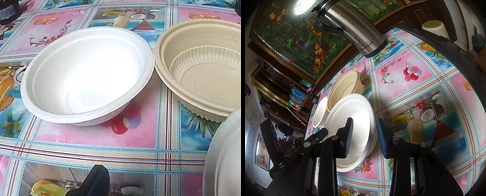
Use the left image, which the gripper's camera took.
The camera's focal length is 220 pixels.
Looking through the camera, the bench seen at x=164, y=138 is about 7.6 inches away.
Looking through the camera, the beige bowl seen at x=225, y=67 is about 9.7 inches away.
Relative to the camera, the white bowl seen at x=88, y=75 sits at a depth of 9.9 inches.
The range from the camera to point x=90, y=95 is 9.5 inches.
